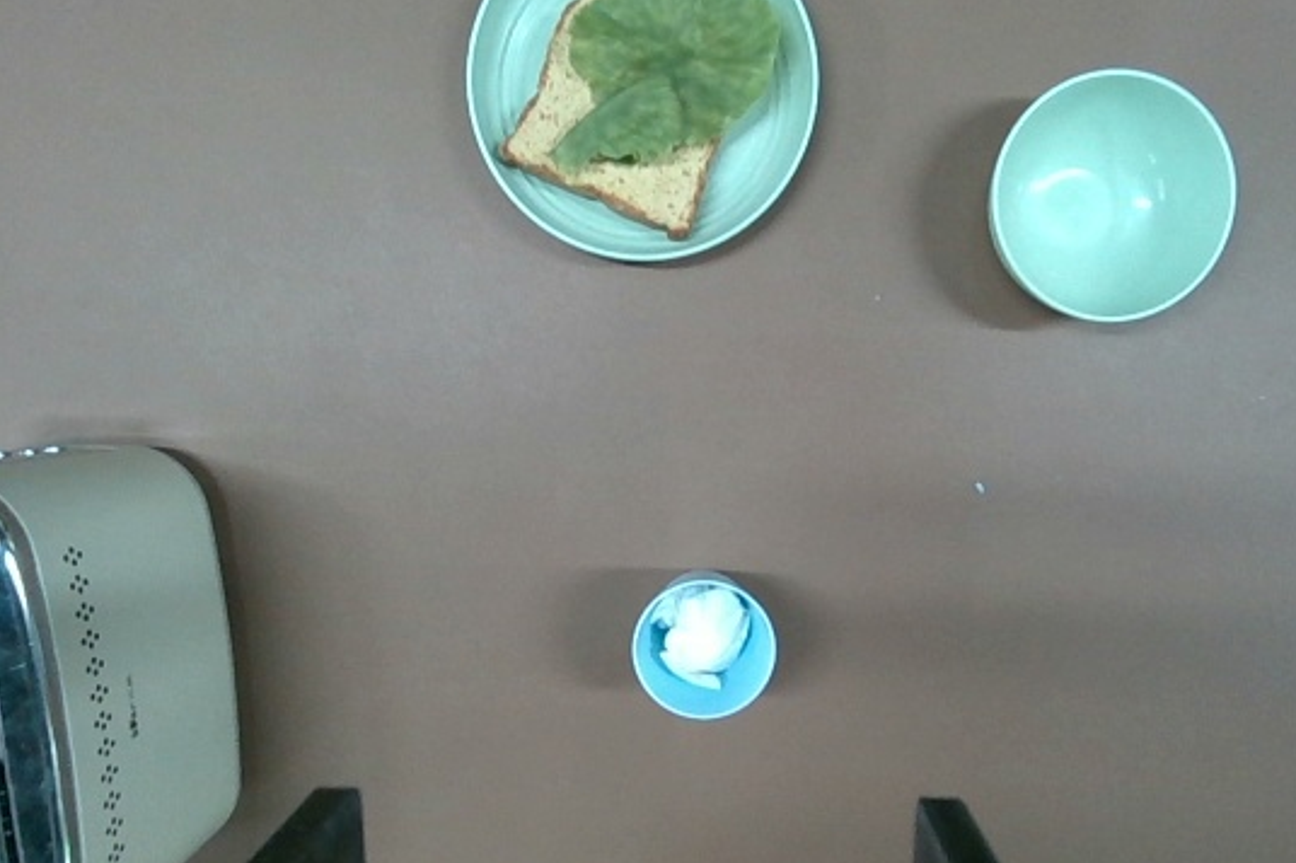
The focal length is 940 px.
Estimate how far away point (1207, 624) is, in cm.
58.4
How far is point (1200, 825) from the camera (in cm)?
59.8
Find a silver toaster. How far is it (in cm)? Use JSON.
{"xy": [64, 690], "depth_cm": 41.9}
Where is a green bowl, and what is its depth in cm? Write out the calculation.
Location: (1113, 194)
Edges: (1113, 71), (1113, 322)
Span in the image = 322 − 71 = 251 px
Actual span ≈ 13.6 cm
Depth = focal length × actual span ÷ span in the image = 940 × 13.6 ÷ 251 = 50.9 cm
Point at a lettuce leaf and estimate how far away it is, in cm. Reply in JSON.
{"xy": [663, 54], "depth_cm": 52.4}
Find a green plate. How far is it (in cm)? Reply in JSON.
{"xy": [506, 37], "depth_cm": 54.2}
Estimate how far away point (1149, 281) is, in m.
0.534
